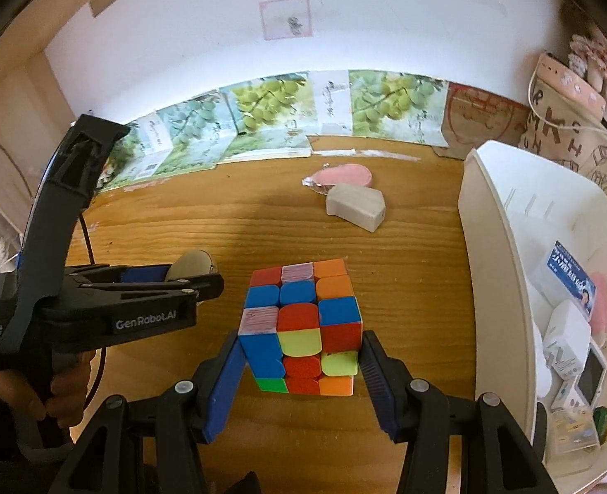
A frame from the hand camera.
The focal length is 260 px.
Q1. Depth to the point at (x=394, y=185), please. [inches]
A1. About 11.6 inches.

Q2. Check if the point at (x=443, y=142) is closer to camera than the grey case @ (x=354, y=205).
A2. no

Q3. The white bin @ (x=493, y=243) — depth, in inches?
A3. Looks like 6.2 inches.

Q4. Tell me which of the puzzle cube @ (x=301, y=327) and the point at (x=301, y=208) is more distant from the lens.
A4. The point at (x=301, y=208) is the farther one.

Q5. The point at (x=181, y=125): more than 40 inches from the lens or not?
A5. no

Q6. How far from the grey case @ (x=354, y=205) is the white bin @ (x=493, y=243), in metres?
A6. Close to 0.135 metres.

